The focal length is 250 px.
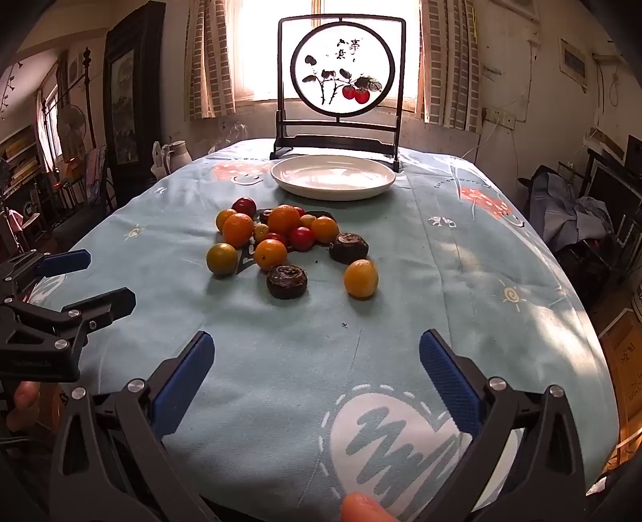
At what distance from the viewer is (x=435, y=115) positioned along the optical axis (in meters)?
0.851

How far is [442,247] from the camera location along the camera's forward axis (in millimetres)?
315

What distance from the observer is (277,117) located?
62.3cm

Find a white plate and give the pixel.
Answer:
(280, 177)

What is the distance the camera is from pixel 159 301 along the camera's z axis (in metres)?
0.241

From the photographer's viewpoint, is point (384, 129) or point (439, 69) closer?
point (384, 129)

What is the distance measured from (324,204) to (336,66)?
17.61 inches

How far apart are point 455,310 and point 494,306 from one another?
0.189ft

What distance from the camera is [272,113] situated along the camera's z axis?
119.1 centimetres

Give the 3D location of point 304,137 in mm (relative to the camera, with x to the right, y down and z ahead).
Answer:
(-40, -371, 669)

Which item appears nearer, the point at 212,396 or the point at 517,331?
the point at 212,396

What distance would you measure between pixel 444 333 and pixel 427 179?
442 millimetres

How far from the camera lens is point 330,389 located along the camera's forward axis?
16.7 cm

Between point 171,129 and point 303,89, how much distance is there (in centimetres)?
131.7

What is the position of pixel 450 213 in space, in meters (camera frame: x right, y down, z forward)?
(0.236, -0.086, 0.389)

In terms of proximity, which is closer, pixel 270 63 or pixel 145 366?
pixel 145 366

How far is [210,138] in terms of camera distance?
133.6 centimetres

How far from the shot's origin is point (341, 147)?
2.185 feet
